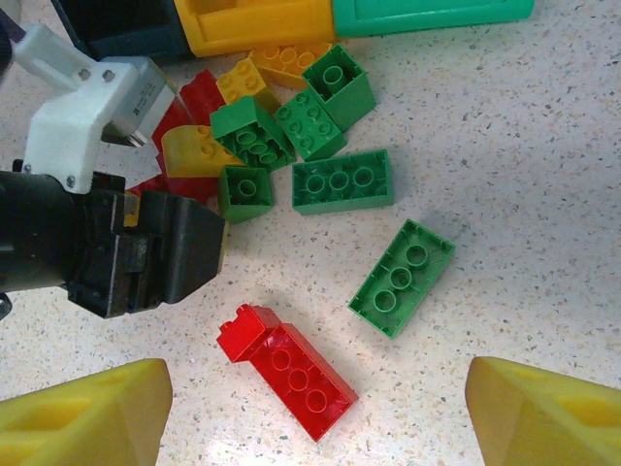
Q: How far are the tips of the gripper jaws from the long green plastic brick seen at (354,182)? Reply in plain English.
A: The long green plastic brick seen at (354,182) is located 16.6cm from the end effector's fingertips.
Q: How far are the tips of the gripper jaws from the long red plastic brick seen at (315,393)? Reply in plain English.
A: The long red plastic brick seen at (315,393) is located 14.1cm from the end effector's fingertips.
